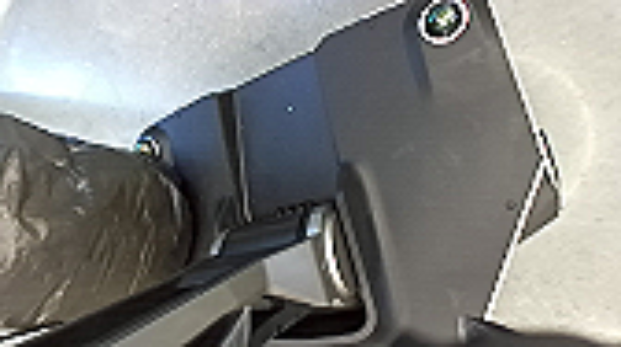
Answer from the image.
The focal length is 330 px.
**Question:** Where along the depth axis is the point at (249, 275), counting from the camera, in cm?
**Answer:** 28.5 cm

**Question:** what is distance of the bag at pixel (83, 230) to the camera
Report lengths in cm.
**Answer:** 38.4 cm

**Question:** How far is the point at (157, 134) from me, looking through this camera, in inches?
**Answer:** 24.5 in

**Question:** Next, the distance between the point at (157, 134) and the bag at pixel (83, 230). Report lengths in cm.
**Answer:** 27.6 cm

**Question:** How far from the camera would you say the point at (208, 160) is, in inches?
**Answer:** 22.6 in

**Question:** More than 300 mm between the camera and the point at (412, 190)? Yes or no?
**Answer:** yes

